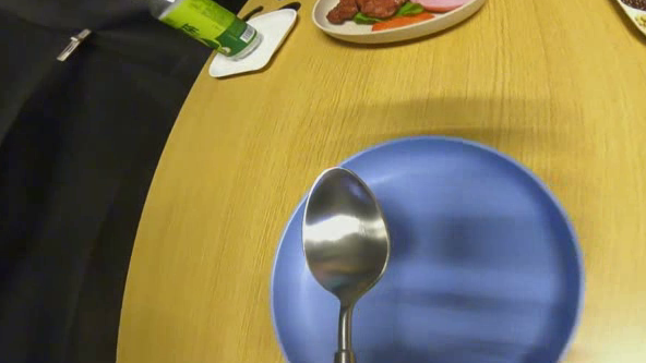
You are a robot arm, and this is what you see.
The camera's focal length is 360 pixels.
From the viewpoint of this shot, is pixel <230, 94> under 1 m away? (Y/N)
Y
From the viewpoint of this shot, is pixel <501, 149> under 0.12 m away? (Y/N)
N
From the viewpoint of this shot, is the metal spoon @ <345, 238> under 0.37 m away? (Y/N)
Y
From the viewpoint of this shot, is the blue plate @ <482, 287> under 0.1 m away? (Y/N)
N
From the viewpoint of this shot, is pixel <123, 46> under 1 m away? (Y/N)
Y
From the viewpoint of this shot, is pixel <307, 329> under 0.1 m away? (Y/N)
N
